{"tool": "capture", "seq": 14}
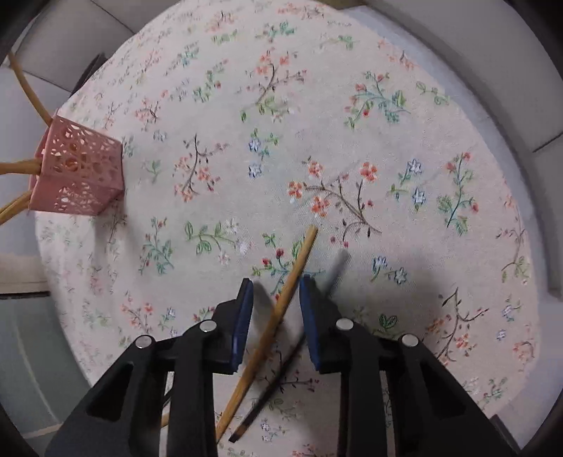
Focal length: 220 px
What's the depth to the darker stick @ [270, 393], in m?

0.123

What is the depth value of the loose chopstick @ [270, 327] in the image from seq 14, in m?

0.125

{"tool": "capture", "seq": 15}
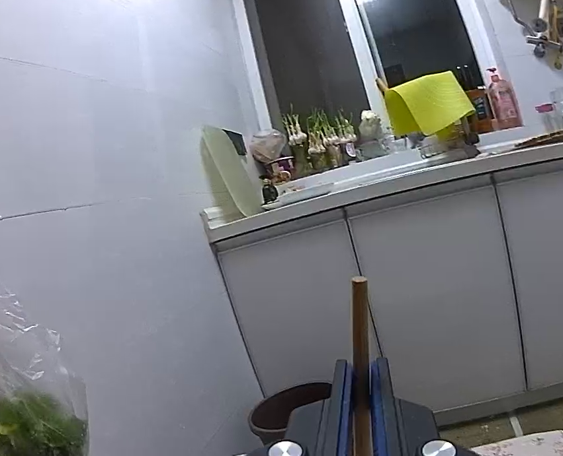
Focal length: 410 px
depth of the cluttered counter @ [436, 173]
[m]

0.973

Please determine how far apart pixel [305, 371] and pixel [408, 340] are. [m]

0.322

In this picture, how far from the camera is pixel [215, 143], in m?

1.299

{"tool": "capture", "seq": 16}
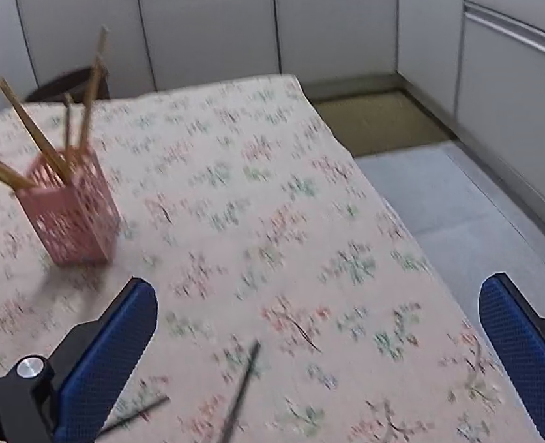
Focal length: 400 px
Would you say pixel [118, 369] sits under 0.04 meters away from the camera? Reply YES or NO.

NO.

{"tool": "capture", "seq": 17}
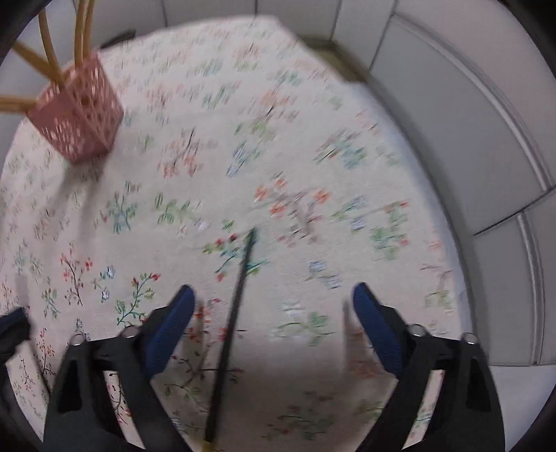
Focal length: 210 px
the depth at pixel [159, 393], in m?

0.101

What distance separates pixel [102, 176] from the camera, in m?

0.155

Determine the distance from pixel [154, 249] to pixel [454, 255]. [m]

0.745

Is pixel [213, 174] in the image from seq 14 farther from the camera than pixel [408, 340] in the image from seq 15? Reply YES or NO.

NO.

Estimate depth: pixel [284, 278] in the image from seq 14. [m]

0.125

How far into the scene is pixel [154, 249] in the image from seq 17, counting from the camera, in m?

0.136

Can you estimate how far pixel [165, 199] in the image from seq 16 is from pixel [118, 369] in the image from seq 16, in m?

0.380

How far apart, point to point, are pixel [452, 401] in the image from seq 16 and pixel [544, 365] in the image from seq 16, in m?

0.198

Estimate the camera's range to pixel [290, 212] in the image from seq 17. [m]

0.151

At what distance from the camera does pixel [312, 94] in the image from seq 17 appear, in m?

0.201

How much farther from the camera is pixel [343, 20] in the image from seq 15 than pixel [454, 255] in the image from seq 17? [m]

1.185

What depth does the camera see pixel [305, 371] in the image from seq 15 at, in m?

1.152

